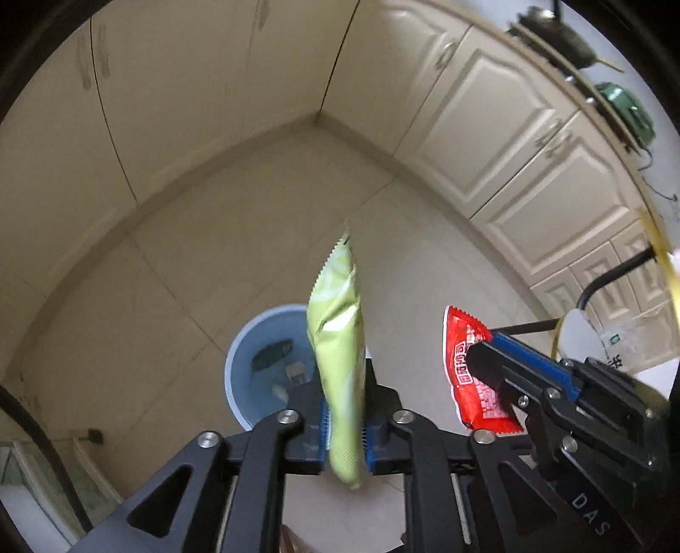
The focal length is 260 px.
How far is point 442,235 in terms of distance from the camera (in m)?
1.097

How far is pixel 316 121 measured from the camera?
3.915ft

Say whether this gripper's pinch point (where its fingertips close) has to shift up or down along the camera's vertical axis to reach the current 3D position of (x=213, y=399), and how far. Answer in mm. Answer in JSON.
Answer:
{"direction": "down", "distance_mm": 234}

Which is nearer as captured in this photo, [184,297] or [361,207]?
[184,297]

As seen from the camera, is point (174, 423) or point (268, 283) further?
point (268, 283)

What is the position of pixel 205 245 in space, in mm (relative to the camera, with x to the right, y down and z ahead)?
(-437, -176, 806)

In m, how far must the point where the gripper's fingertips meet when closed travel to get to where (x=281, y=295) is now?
0.707

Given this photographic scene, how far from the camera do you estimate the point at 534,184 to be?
0.829 m

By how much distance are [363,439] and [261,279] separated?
2.581 feet

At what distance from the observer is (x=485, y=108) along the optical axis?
743mm

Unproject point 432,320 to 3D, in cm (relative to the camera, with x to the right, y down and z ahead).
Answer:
(32.8, 7.8, 93.1)

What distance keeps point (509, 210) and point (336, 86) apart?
1030mm

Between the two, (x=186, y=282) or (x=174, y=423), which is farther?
(x=186, y=282)

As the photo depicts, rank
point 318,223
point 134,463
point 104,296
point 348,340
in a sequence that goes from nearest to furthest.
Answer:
point 348,340
point 134,463
point 104,296
point 318,223

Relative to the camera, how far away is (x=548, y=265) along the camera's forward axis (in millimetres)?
1019

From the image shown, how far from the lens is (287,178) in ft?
3.280

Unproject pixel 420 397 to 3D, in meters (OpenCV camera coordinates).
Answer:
(0.264, 0.318, 0.818)

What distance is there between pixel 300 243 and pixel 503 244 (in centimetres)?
95.2

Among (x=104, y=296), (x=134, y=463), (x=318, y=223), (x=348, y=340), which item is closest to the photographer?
(x=348, y=340)

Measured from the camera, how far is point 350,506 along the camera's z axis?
648mm

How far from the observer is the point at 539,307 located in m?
1.134

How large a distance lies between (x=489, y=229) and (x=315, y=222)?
829 millimetres

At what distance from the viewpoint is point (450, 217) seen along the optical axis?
1.156 metres

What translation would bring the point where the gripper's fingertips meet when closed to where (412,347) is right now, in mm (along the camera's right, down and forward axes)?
(244, 127, 746)

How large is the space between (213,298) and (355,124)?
1.110 metres

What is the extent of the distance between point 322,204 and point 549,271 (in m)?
1.107

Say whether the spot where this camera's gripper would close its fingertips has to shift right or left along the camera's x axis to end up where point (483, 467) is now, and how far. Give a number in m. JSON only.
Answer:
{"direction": "right", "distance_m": 0.037}
